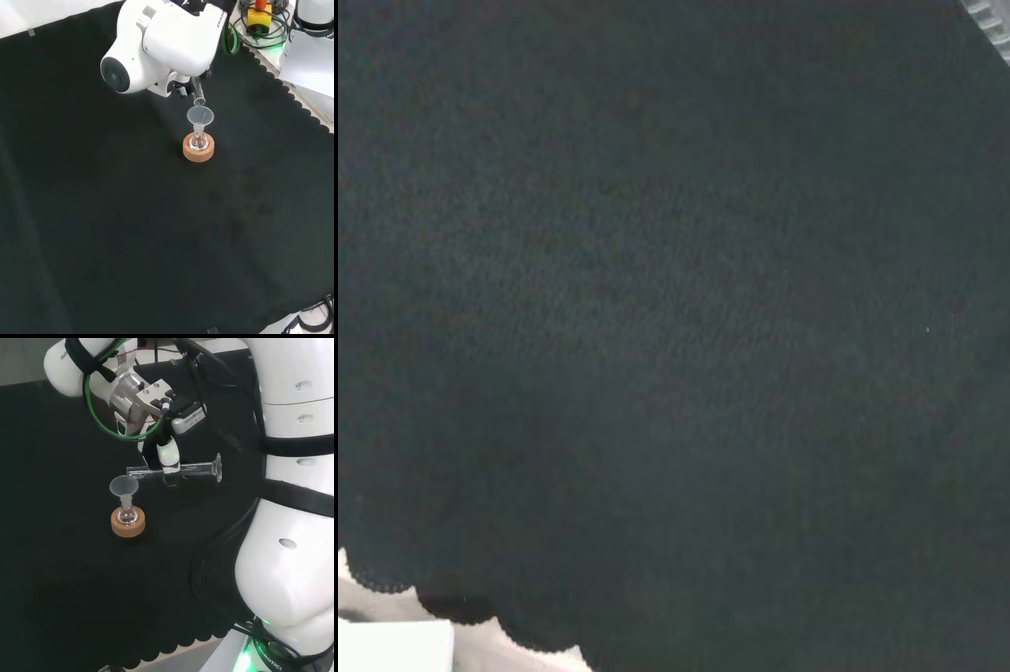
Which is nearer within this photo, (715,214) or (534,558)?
(715,214)

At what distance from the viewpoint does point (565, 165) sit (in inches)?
11.84

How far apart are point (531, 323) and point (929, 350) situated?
151mm

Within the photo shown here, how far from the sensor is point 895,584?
36.1 centimetres

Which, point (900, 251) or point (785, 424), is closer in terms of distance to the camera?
point (900, 251)

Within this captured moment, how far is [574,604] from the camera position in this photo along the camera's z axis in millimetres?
366

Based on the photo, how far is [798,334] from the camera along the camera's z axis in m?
0.322

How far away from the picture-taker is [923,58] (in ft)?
0.936

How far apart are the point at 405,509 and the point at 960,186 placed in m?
0.248

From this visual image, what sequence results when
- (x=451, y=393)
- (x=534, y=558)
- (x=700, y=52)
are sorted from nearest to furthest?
(x=700, y=52) → (x=451, y=393) → (x=534, y=558)

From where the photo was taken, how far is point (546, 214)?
307 mm

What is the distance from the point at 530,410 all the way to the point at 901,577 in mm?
170

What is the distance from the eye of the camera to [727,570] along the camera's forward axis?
1.180 feet

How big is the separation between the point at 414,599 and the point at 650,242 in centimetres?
18.4

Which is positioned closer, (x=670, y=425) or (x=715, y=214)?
(x=715, y=214)

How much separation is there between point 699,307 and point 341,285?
0.130 m

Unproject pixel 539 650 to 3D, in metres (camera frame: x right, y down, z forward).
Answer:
(-0.058, 0.136, 0.374)

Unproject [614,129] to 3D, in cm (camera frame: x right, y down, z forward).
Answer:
(-2.0, -7.1, 29.6)

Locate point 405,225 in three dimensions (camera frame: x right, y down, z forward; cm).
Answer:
(-9.5, -3.9, 30.9)

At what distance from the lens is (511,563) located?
36.0 centimetres

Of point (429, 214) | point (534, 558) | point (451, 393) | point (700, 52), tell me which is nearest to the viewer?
point (700, 52)

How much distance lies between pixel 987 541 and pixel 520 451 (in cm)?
19.5

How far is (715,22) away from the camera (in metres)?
0.283
